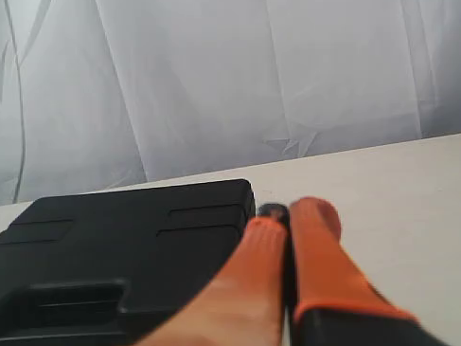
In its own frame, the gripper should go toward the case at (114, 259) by sixteen centimetres left and twenty-one centimetres down.
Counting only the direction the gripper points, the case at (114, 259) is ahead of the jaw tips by twenty-six centimetres.
